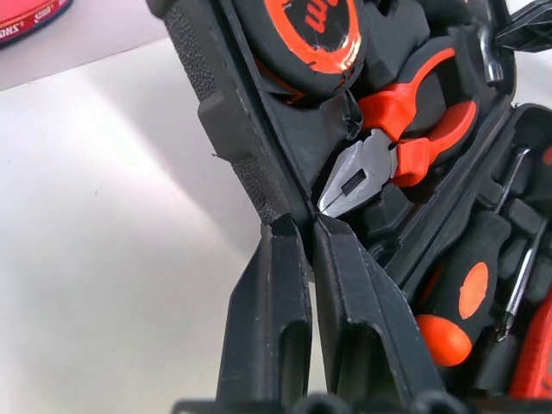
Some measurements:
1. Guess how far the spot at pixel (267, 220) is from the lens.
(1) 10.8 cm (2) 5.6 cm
1
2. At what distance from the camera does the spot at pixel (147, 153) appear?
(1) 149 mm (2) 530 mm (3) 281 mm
1
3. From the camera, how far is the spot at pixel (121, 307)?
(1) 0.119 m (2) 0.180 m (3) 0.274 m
1
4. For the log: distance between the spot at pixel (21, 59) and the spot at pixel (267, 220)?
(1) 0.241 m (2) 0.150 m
2
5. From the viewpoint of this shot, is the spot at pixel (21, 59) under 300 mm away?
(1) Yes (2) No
1
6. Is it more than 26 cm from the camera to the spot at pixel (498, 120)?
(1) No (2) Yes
1
